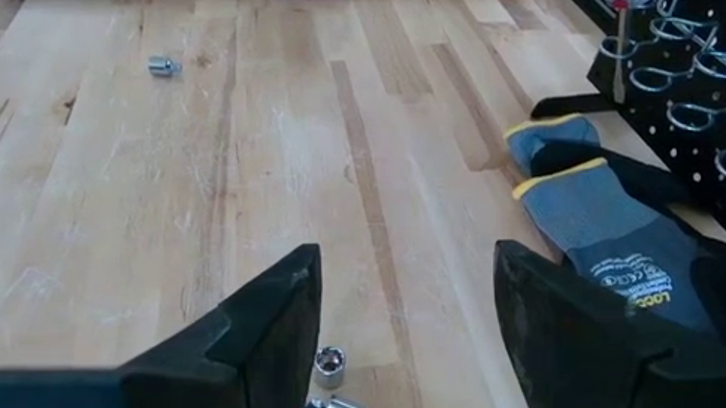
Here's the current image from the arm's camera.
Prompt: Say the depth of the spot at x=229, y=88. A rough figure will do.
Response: 0.43 metres, roughly.

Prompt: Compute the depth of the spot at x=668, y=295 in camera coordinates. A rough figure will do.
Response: It's roughly 0.28 metres from the lens.

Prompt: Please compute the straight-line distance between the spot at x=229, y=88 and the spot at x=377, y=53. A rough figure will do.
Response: I get 0.15 metres.

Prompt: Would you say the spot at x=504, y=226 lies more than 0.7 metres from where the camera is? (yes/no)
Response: No

